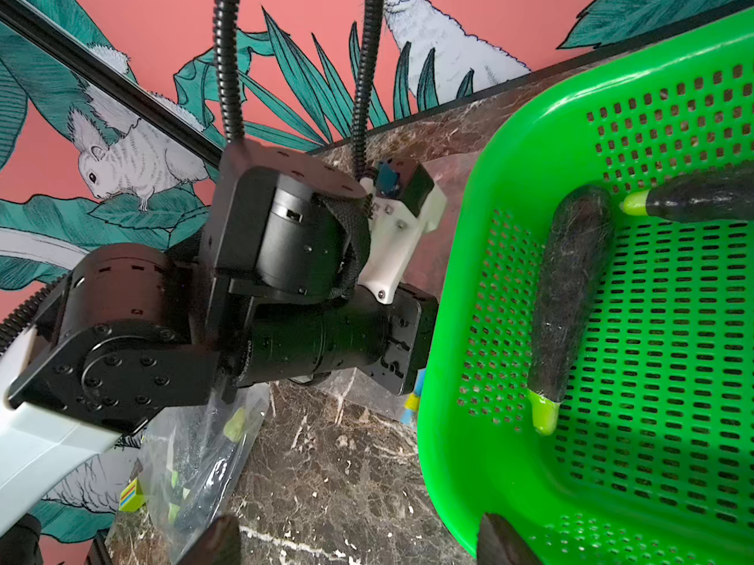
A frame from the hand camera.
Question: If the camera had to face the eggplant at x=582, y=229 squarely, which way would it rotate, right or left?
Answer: right

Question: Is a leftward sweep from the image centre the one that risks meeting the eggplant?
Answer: no

